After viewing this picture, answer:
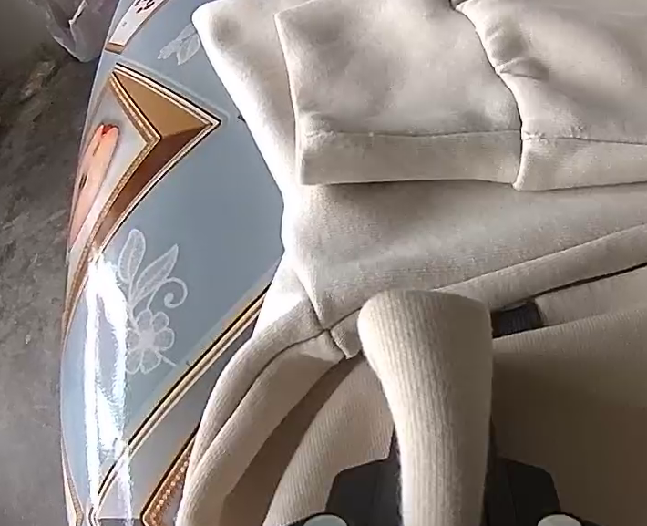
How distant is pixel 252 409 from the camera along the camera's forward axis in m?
0.135

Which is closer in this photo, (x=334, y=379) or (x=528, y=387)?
(x=528, y=387)

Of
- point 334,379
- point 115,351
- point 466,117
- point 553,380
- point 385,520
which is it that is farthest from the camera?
point 115,351

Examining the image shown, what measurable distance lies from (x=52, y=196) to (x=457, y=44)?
1063mm

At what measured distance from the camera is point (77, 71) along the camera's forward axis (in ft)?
4.254

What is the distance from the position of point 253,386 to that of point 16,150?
132.1 centimetres

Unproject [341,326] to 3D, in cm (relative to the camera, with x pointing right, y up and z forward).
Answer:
(0.4, -1.6, 14.0)

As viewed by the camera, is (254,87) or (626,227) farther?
(254,87)

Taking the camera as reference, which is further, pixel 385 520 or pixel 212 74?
pixel 212 74

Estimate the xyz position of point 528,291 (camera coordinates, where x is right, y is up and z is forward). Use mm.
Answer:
(51, -7, 133)

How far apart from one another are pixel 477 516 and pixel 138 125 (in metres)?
0.227

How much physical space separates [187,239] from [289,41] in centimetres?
8.3

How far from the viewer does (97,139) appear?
272 mm

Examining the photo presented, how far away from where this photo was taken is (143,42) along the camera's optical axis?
296 millimetres

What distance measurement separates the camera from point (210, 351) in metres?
0.168

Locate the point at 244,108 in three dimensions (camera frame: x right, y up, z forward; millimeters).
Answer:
(-32, 59, 211)

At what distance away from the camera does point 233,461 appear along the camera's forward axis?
0.428ft

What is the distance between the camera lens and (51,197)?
1.051 metres

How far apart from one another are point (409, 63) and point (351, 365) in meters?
0.107

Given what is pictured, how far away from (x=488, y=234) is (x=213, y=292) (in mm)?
88

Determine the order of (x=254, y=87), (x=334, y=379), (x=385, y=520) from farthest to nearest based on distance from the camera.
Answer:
(x=254, y=87), (x=334, y=379), (x=385, y=520)

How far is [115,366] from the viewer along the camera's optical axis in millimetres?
179

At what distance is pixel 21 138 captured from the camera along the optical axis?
1.217 meters
